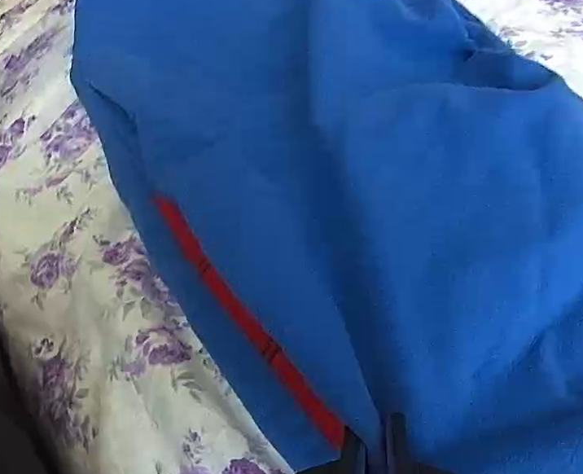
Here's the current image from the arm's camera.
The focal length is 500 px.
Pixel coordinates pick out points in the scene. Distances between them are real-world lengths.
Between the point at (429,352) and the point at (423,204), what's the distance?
4.7 centimeters
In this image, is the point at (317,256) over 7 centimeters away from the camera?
yes
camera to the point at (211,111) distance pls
21.2 centimeters
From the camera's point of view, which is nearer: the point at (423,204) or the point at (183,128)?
the point at (423,204)
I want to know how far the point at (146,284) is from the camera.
20.2 centimeters
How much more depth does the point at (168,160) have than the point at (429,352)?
7.4 centimeters
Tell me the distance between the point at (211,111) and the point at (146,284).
7.8 centimeters
